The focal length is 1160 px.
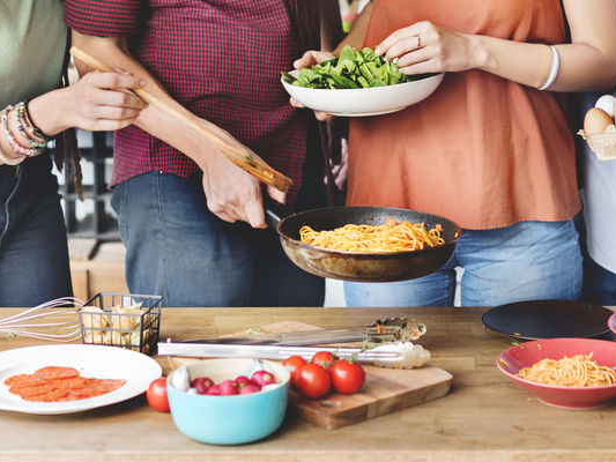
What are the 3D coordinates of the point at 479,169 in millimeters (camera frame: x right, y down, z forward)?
(334, -121, 2243)

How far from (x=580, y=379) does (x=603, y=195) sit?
2.91ft

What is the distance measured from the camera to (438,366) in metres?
1.83

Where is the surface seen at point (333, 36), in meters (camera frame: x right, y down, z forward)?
(0.06, -0.45, 2.64)

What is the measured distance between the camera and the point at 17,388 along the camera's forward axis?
1.71m

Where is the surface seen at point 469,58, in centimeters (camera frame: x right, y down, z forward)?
(30, -32, 214)

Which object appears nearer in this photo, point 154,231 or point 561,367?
point 561,367

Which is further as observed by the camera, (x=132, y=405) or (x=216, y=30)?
(x=216, y=30)

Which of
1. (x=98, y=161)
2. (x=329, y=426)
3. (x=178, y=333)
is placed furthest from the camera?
(x=98, y=161)

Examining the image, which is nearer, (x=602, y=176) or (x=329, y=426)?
(x=329, y=426)

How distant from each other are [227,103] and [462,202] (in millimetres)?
515

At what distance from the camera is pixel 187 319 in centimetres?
214

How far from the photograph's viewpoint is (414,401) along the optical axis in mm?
1665

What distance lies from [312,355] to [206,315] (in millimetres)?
418

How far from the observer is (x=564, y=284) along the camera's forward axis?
2.32 meters

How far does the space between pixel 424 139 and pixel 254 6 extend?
0.43m

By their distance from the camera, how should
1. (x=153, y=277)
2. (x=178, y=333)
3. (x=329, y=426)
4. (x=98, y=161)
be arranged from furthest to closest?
(x=98, y=161), (x=153, y=277), (x=178, y=333), (x=329, y=426)

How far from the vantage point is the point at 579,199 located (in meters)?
2.40

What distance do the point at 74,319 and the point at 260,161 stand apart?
0.45m

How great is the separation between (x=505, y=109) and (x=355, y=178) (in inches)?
13.6

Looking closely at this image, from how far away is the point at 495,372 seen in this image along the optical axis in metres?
1.79

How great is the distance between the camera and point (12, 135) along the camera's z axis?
2.23m

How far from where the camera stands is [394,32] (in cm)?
217
